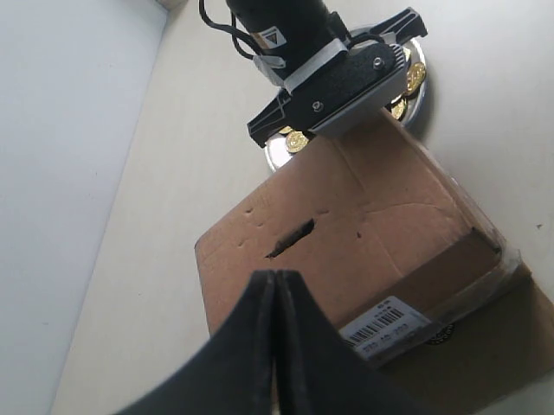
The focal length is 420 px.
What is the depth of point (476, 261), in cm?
23.7
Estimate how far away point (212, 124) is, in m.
0.627
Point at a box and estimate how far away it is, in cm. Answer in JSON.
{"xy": [360, 213], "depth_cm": 26.8}
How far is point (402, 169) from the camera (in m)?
0.261
